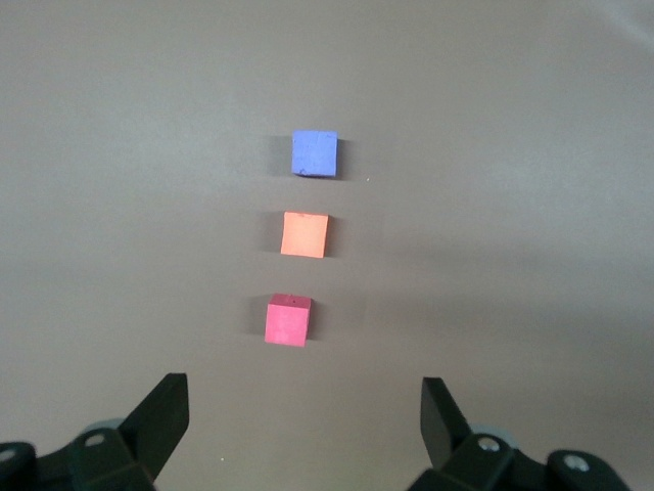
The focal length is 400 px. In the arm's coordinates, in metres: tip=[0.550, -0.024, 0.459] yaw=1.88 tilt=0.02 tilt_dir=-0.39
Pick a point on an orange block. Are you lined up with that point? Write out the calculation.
Orange block: pixel (305, 229)
Going straight down, the gripper lands at: (327, 259)
Gap right in the picture: about -0.029 m
Gap up in the picture: about 0.051 m
Picture right, in the arm's axes = (cos(yaw), sin(yaw)) = (cos(1.88), sin(1.88)) = (-0.304, 0.953)
Picture up, in the arm's axes = (-sin(yaw), cos(yaw)) = (-0.953, -0.304)
Move = gap right * picture right + gap up * picture up = -0.029 * (-0.304, 0.953) + 0.051 * (-0.953, -0.304) = (-0.040, -0.043) m
Target = tip + move = (0.550, -0.024) + (-0.040, -0.043) = (0.510, -0.067) m
Length of the move = sqrt((-0.040)^2 + (-0.043)^2) = 0.059 m
Lined up (within 0.02 m)? 0.059 >= 0.02, so no
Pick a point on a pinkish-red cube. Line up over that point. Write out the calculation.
Pinkish-red cube: pixel (287, 319)
Going straight down, the gripper lands at: (327, 259)
Gap right in the picture: about -0.058 m
Gap up in the picture: about -0.080 m
Picture right, in the arm's axes = (cos(yaw), sin(yaw)) = (cos(1.88), sin(1.88)) = (-0.304, 0.953)
Picture up, in the arm's axes = (-sin(yaw), cos(yaw)) = (-0.953, -0.304)
Move = gap right * picture right + gap up * picture up = -0.058 * (-0.304, 0.953) + (-0.080) * (-0.953, -0.304) = (0.094, -0.031) m
Target = tip + move = (0.550, -0.024) + (0.094, -0.031) = (0.644, -0.055) m
Length of the move = sqrt(0.094^2 + (-0.031)^2) = 0.099 m
Lined up to begin with (within 0.02 m)? 0.099 >= 0.02, so no
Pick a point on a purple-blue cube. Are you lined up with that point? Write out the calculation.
Purple-blue cube: pixel (314, 147)
Going straight down, the gripper lands at: (327, 259)
Gap right in the picture: about -0.013 m
Gap up in the picture: about 0.163 m
Picture right, in the arm's axes = (cos(yaw), sin(yaw)) = (cos(1.88), sin(1.88)) = (-0.304, 0.953)
Picture up, in the arm's axes = (-sin(yaw), cos(yaw)) = (-0.953, -0.304)
Move = gap right * picture right + gap up * picture up = -0.013 * (-0.304, 0.953) + 0.163 * (-0.953, -0.304) = (-0.151, -0.062) m
Target = tip + move = (0.550, -0.024) + (-0.151, -0.062) = (0.399, -0.086) m
Length of the move = sqrt((-0.151)^2 + (-0.062)^2) = 0.163 m
Lined up (within 0.02 m)? 0.163 >= 0.02, so no
